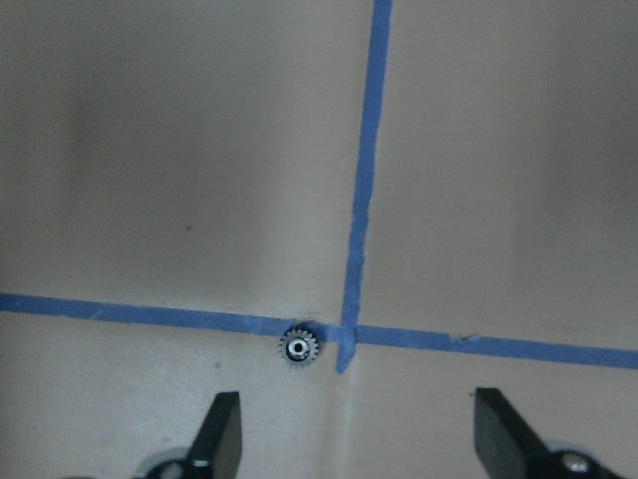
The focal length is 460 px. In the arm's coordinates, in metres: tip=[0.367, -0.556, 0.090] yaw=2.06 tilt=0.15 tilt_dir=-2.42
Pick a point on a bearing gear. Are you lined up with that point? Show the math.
Bearing gear: at (297, 343)
Where the gripper would land: (349, 351)
Offset right in the image ≈ -0.029 m
Offset up in the image ≈ 0.004 m
Image right, in the arm's axes = (cos(yaw), sin(yaw)) = (cos(2.06), sin(2.06)) = (-0.470, 0.883)
Image up, in the arm's axes = (-sin(yaw), cos(yaw)) = (-0.883, -0.470)
Move = offset right × image right + offset up × image up = -0.029 × (-0.470, 0.883) + 0.004 × (-0.883, -0.470) = (0.010, -0.027) m
Goal = tip + move = (0.367, -0.556) + (0.010, -0.027) = (0.377, -0.583) m
Length of the move = √(0.010² + (-0.027)²) = 0.029 m
Lined up (within 0.02 m)? 0.029 ≥ 0.02, so no
